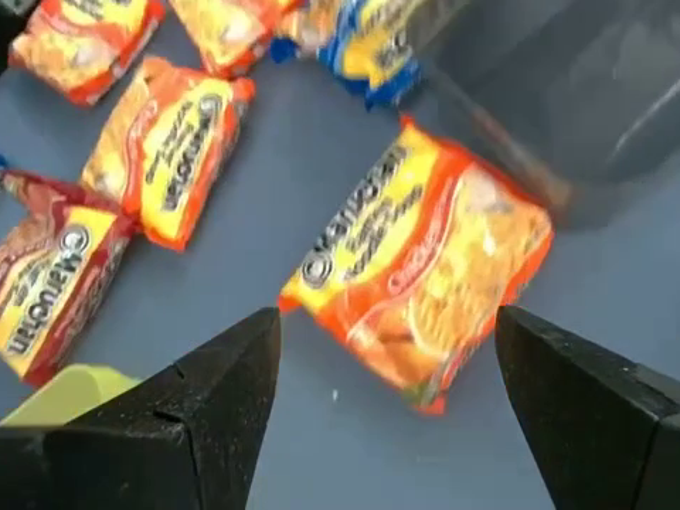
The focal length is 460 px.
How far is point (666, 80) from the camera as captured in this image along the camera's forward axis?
0.255 metres

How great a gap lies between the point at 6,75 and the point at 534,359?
0.573m

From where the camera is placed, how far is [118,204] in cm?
33.4

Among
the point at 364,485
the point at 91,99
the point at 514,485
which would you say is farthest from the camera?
the point at 91,99

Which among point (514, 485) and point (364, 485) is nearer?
point (514, 485)

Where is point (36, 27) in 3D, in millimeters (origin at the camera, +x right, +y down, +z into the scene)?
(-276, -207, 428)

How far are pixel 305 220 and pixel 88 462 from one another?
0.271 m

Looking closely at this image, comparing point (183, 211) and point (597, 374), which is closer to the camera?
point (597, 374)

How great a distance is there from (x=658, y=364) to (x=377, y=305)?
0.141 meters

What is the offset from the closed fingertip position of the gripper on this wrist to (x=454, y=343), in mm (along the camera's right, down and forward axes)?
(41, 25, 117)

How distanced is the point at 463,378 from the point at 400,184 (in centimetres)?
11.3

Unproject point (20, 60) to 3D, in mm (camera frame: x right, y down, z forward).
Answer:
(-293, -179, 432)

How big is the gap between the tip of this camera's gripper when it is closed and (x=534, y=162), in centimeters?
12.5

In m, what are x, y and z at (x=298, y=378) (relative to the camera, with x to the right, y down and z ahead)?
(-0.025, 0.074, 0.279)

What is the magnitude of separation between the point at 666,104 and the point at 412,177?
5.83 inches

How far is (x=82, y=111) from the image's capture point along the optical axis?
418 millimetres

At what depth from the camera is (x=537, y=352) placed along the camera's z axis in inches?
3.36

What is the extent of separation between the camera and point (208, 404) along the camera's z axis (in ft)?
0.219

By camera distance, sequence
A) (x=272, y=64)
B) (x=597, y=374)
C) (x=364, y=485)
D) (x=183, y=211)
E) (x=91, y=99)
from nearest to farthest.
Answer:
(x=597, y=374) < (x=364, y=485) < (x=183, y=211) < (x=272, y=64) < (x=91, y=99)

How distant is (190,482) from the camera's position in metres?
0.062

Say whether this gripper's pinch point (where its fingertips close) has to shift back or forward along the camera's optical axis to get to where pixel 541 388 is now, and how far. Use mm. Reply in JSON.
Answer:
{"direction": "back", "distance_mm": 24}

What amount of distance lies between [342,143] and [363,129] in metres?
0.017

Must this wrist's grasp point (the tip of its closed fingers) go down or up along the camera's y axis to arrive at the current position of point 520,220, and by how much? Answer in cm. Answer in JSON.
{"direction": "up", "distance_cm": 3.6}

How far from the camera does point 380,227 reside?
0.257 metres

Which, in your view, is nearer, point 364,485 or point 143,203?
point 364,485

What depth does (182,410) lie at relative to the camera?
63 mm

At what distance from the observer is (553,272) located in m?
0.248
